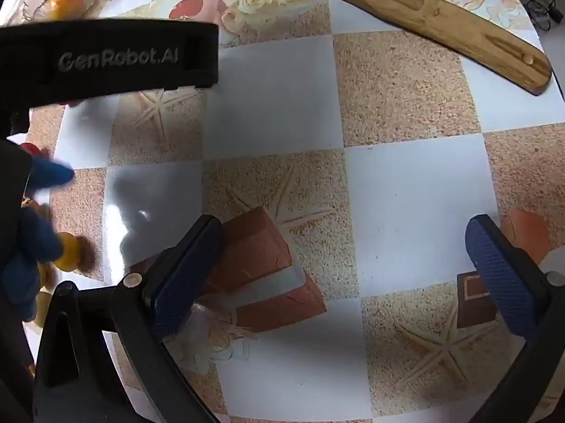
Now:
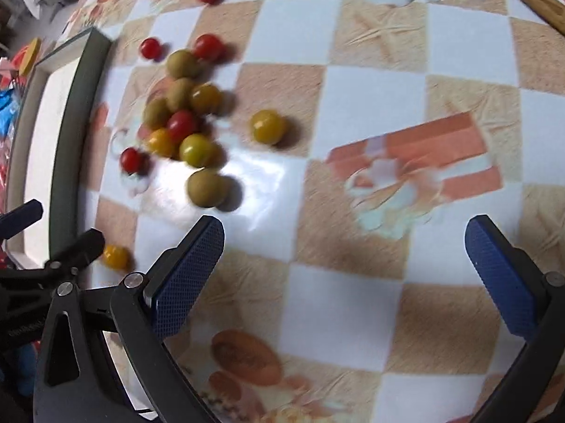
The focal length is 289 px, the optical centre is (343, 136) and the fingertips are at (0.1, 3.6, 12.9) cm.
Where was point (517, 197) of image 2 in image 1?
[355, 318]
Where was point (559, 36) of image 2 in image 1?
[420, 41]
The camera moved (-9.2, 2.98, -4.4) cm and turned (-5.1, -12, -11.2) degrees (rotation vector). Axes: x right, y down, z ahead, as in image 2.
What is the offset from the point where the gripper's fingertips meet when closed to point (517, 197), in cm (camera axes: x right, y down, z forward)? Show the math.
Match in image 1: (355, 318)
Lens distortion: too large to triangulate
Depth by eye ≈ 14.7 cm
Right of the camera ≈ 10.4 cm
Down from the camera ≈ 3.6 cm
From the fingertips = (right, down, depth) - fingertips = (10.4, 3.6, 14.7) - (0.1, 3.6, 12.9) = (10.3, 0.0, 1.8) cm
Is that point where the fingertips would close? no
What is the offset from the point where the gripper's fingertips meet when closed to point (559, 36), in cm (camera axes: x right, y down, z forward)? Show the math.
Match in image 1: (420, 41)
Lens distortion: too large to triangulate
Depth by eye ≈ 17.1 cm
Right of the camera ≈ 17.1 cm
Down from the camera ≈ -8.0 cm
From the fingertips = (right, down, depth) - fingertips = (17.1, -8.0, 17.1) - (0.1, 3.6, 12.9) = (17.0, -11.6, 4.2) cm
Is that point where the fingertips would close? no
